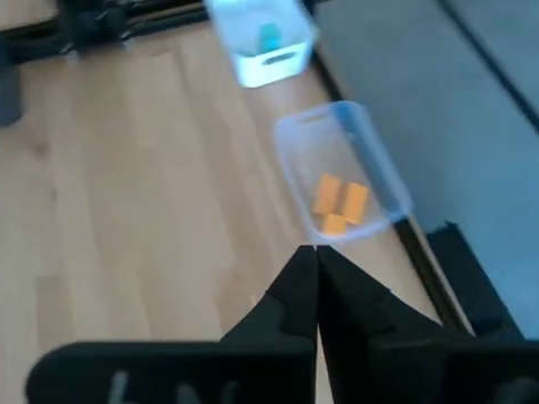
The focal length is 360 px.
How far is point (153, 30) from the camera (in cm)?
68.6
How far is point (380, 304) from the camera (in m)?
0.068
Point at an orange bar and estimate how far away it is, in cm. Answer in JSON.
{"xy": [335, 222], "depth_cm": 54.4}
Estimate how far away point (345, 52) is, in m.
1.772
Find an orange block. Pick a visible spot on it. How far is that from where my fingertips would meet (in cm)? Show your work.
Where the fingertips would meet: pixel (308, 265), depth ≈ 10.9 cm
Orange block: pixel (357, 191), depth ≈ 56.3 cm
Ahead = object depth - fingertip depth = 56.3 - 10.9 = 45.4 cm
Right of the fingertips ≈ 12.0 cm
Down from the fingertips ≈ -3.7 cm
Distance = √(ahead² + right² + down²) = √(45.4² + 12.0² + (-3.7)²) = 47.1 cm
